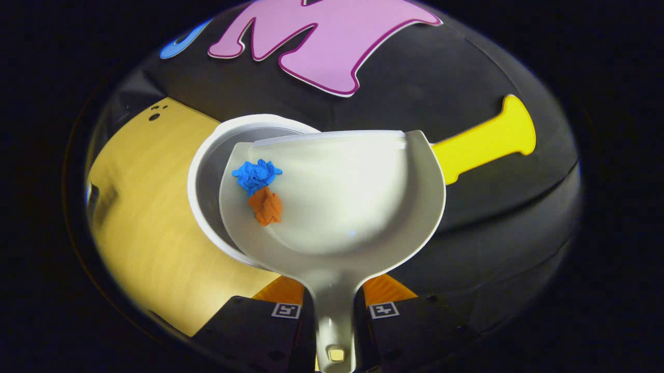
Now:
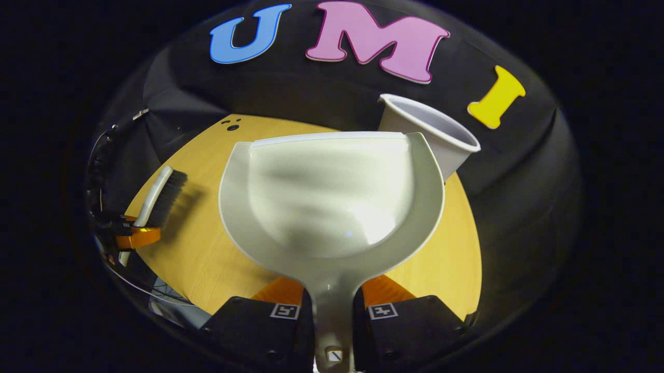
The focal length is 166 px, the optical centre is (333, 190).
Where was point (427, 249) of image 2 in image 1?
hidden
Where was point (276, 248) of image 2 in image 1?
moved
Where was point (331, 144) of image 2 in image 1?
moved
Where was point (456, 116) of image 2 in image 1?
hidden
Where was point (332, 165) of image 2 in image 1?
moved
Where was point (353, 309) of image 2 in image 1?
on the gripper
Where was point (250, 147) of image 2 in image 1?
moved
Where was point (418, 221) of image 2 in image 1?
moved
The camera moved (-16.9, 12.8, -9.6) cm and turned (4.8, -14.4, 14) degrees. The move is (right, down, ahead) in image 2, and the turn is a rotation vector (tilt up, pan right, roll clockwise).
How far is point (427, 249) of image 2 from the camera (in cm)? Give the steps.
Same point in image 1: hidden, so can't triangulate
Depth ≈ 32.8 cm
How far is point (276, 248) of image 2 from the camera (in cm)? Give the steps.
Same point in image 1: it moved, so can't triangulate
Depth ≈ 13.2 cm
